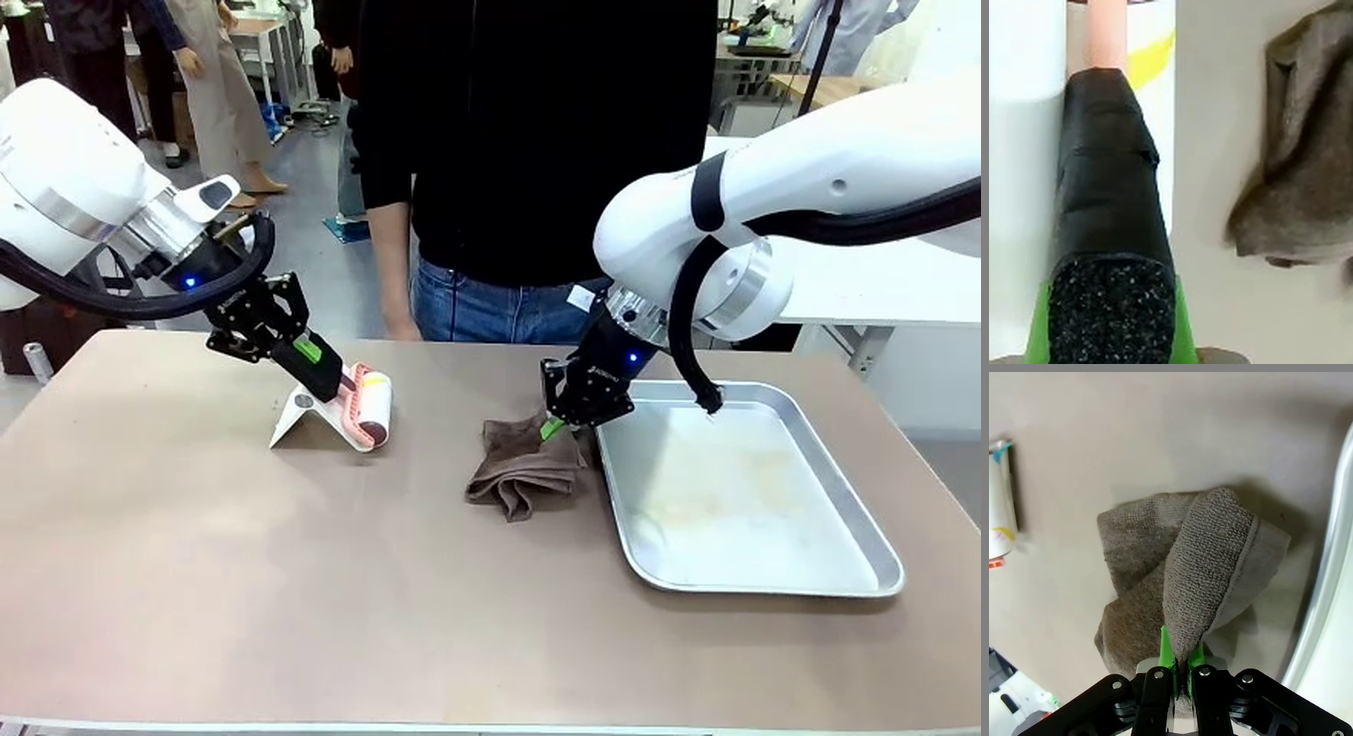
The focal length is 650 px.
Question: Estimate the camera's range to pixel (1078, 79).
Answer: The camera is 6.4 in from pixel (1078, 79).

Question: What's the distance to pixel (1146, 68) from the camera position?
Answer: 7.8 in from the camera.

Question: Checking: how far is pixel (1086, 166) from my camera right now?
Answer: I'd estimate 4.7 in.

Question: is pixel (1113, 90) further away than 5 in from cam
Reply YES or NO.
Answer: YES

